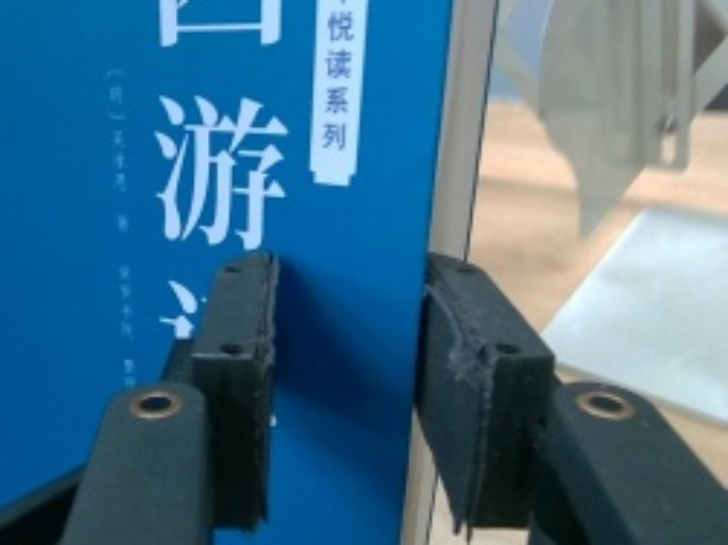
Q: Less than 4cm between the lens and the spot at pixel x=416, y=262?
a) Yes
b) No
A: b) No
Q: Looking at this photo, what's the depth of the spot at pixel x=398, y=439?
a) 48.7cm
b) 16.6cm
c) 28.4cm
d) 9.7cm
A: d) 9.7cm
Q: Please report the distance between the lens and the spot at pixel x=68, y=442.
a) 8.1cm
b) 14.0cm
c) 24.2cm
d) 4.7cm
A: b) 14.0cm
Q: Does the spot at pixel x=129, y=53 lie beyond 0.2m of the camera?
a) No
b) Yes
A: a) No
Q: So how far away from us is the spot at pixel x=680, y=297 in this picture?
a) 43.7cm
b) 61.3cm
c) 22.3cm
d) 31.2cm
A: d) 31.2cm
